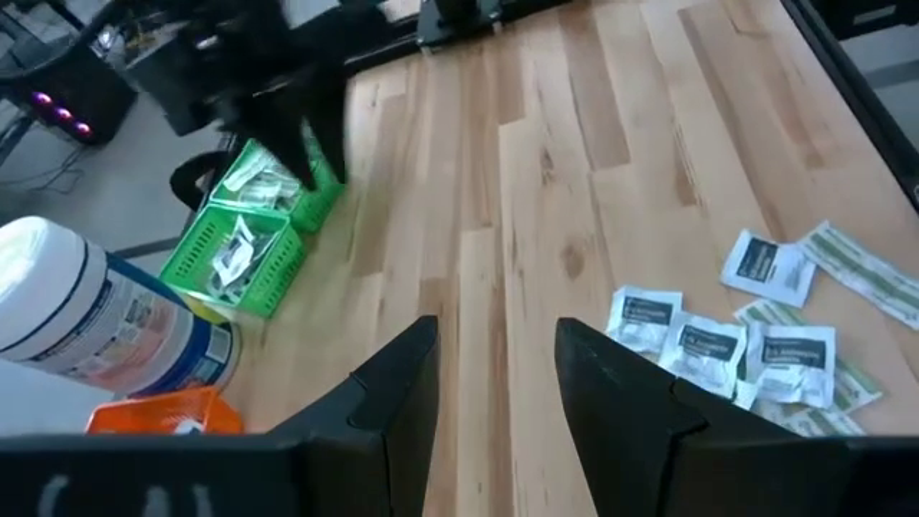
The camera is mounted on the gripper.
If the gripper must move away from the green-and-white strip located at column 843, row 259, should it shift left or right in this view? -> left
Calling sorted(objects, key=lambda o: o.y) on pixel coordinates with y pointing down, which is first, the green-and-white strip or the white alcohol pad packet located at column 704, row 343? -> the green-and-white strip
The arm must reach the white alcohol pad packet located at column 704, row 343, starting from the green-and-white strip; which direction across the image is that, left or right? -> left
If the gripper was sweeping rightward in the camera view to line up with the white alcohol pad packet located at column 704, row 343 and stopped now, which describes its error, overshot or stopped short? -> stopped short
